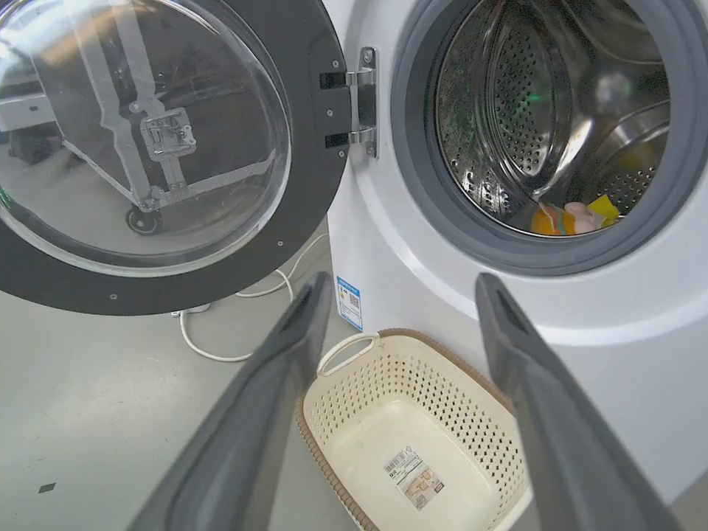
### Compute the depth of the spot at pixel [647, 154] in camera coordinates. Use a full sentence.
The camera is separated from the spot at pixel [647, 154] by 55.3 centimeters.

### Estimate depth: the spot at pixel [629, 244]. Use a full sentence.
From the lens, the spot at pixel [629, 244] is about 31.4 centimeters away.

### Give the depth of the spot at pixel [103, 89] relative to the camera. Use a full sentence.
The camera is separated from the spot at pixel [103, 89] by 31.4 centimeters.

### Of the two, the spot at pixel [2, 386] and the spot at pixel [574, 231], which is closest to the camera? Use a full sentence.
For the spot at pixel [2, 386] versus the spot at pixel [574, 231], closer to the camera is the spot at pixel [574, 231].

### Estimate how far from the lens the spot at pixel [145, 26] is. Use a full sentence.
The camera's distance to the spot at pixel [145, 26] comes out to 29.9 centimeters.

### Depth reading at the spot at pixel [325, 251]? Use a full sentence.
The z-distance from the camera to the spot at pixel [325, 251] is 108.5 centimeters.

### I'd like to know the distance between the spot at pixel [145, 26] and the spot at pixel [574, 231]. Use a full sentence.
The Euclidean distance from the spot at pixel [145, 26] to the spot at pixel [574, 231] measures 58.5 centimeters.

